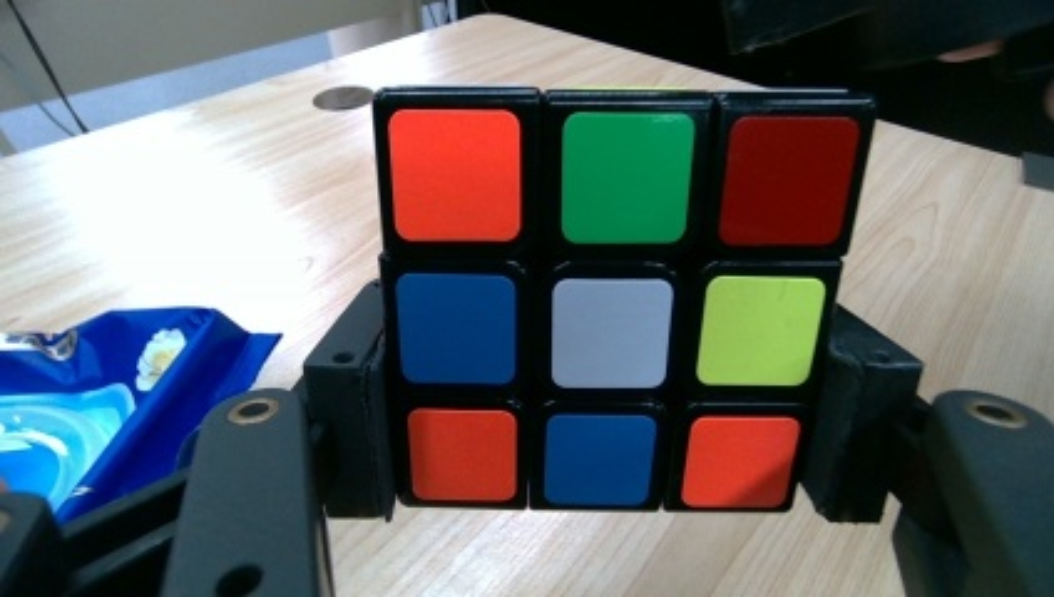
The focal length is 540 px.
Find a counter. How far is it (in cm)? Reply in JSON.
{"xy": [187, 212], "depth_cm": 31.1}
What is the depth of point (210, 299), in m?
0.257
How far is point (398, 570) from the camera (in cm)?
16.7
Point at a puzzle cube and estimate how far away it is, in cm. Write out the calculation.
Position in the image: (615, 299)
Endpoints: (386, 298), (834, 298)
Apparent size = 834 − 386 = 448 px
Physical size ≈ 6.1 cm
Distance = focal length × physical size ÷ apparent size = 540 × 6.1 ÷ 448 = 7.4 cm
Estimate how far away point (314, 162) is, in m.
0.354
